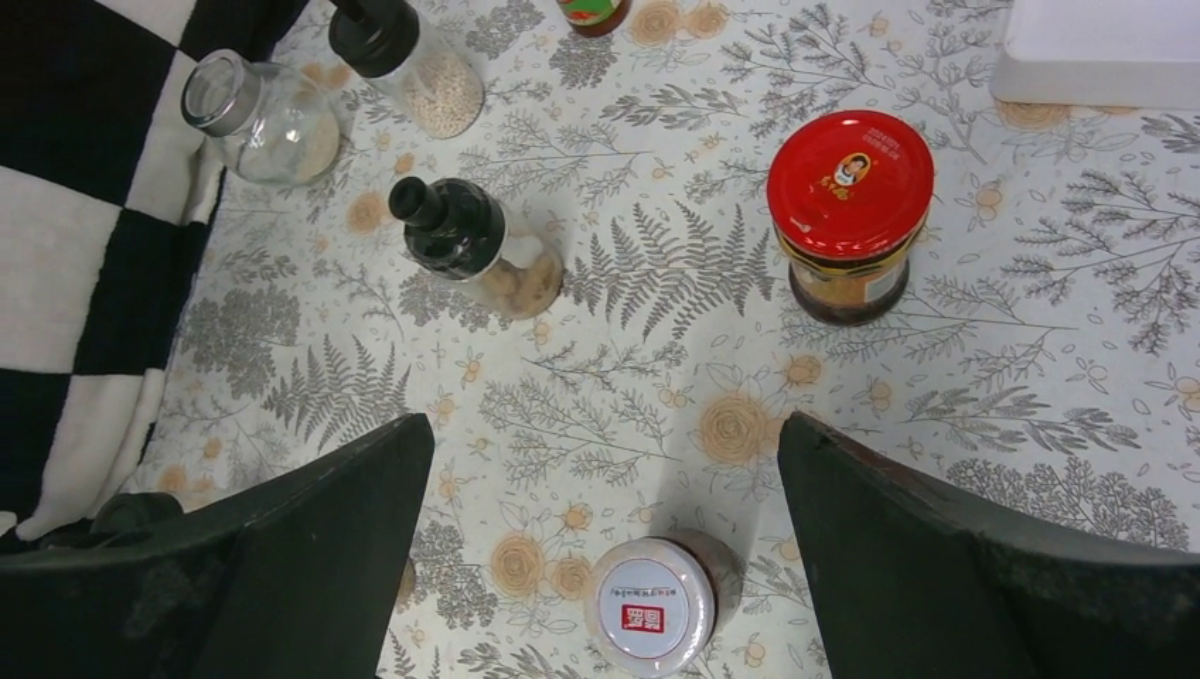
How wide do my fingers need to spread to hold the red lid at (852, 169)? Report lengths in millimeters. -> 64 millimeters
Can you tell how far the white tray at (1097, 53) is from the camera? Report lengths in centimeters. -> About 31.3 centimeters.
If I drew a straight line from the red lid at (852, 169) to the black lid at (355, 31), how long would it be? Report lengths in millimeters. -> About 356 millimeters apart.
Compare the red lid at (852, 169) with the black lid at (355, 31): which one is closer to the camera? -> The red lid is closest.
